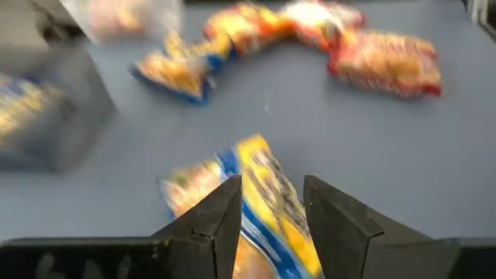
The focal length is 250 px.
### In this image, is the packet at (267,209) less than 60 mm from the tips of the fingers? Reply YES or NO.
NO

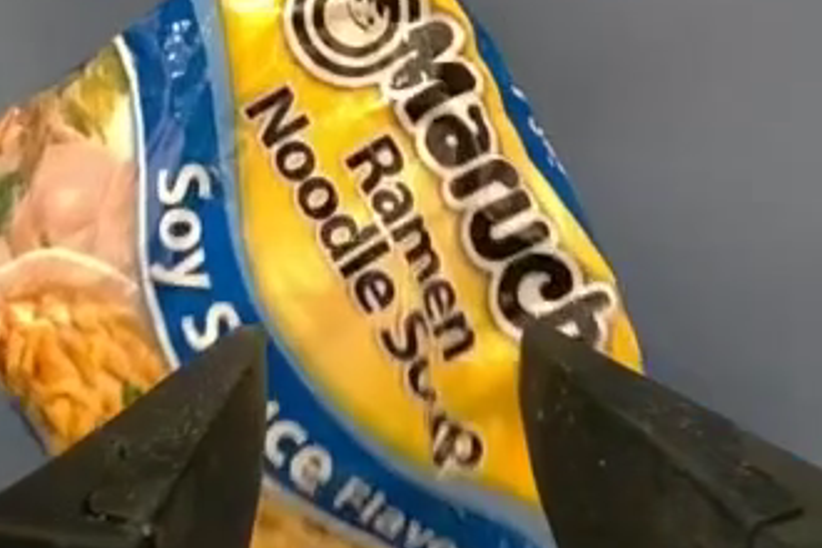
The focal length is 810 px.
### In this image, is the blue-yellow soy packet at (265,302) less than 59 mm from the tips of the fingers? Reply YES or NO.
YES

